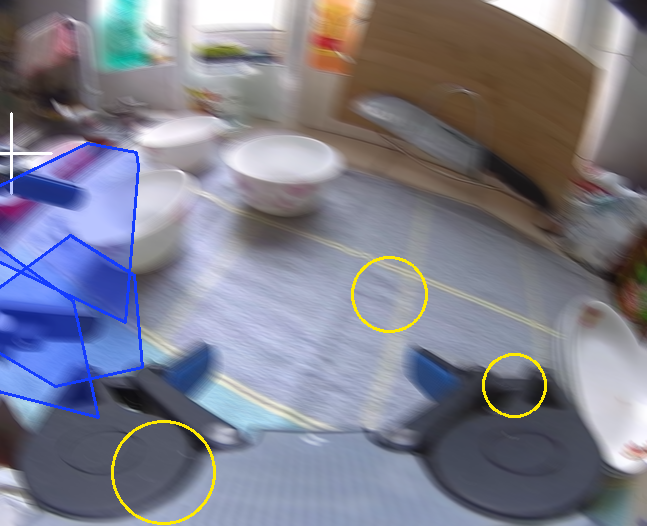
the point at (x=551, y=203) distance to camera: 293 mm
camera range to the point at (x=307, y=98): 436 mm
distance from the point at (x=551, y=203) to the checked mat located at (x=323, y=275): 322 mm
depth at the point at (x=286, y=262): 254 mm
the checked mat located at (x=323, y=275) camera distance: 249 mm
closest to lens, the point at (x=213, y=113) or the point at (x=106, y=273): the point at (x=106, y=273)
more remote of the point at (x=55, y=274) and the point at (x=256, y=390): the point at (x=55, y=274)
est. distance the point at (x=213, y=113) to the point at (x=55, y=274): 323 mm
